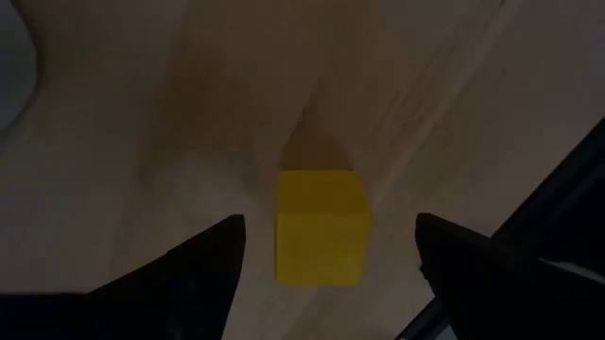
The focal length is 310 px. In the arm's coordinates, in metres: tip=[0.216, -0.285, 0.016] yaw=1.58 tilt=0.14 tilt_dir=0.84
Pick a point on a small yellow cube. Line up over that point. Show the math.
Small yellow cube: pixel (320, 225)
Where the gripper would land: (333, 226)
Gap right in the image ≈ -0.006 m
Gap up in the image ≈ 0.010 m
Image right, in the arm's axes = (cos(yaw), sin(yaw)) = (cos(1.58), sin(1.58)) = (-0.009, 1.000)
Image up, in the arm's axes = (-sin(yaw), cos(yaw)) = (-1.000, -0.009)
Move = gap right × image right + gap up × image up = -0.006 × (-0.009, 1.000) + 0.010 × (-1.000, -0.009) = (-0.010, -0.006) m
New position = tip + move = (0.216, -0.285) + (-0.010, -0.006) = (0.206, -0.291) m
Length of the move = √((-0.010)² + (-0.006)²) = 0.012 m
Lined up before the move (within 0.02 m)? 0.012 < 0.02, so yes
